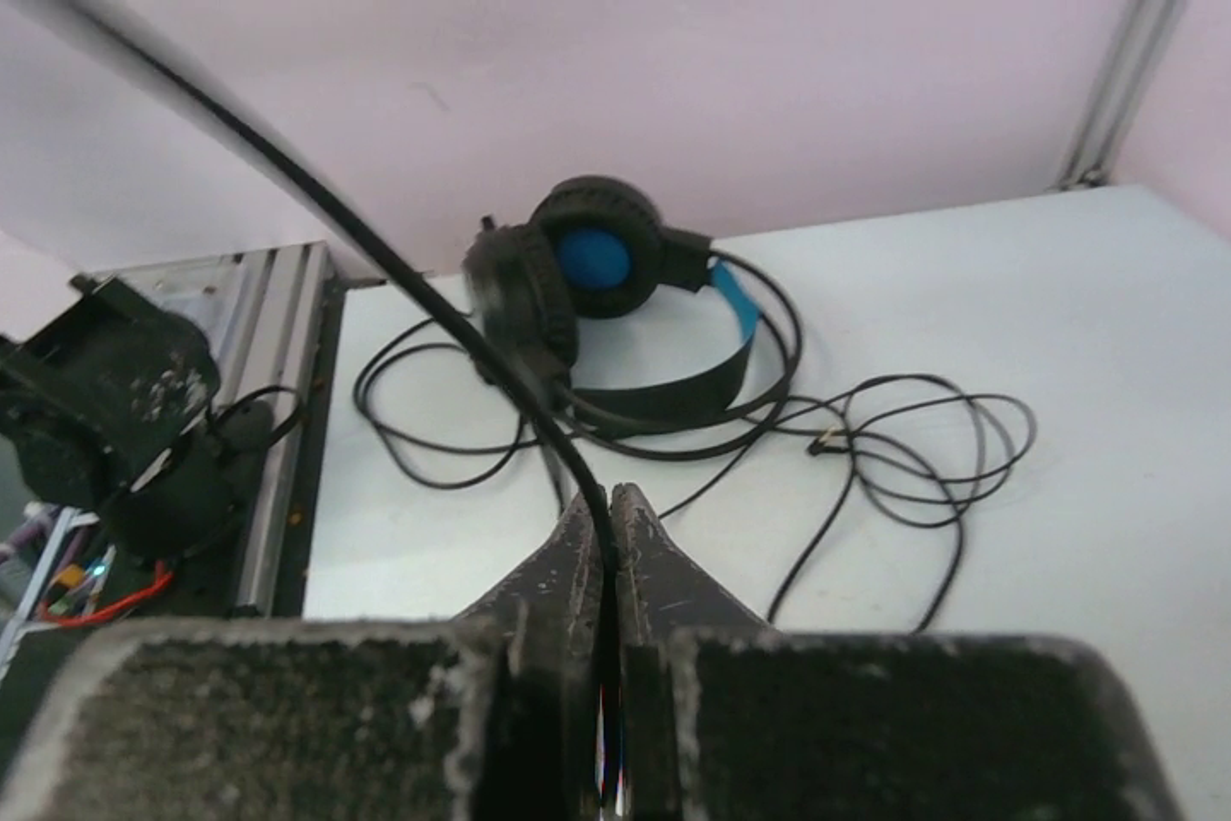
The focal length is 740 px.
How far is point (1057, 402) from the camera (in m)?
0.465
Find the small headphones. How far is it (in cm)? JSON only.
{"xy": [602, 264], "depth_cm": 51.8}
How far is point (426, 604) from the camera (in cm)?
38.4
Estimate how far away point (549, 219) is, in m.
0.488
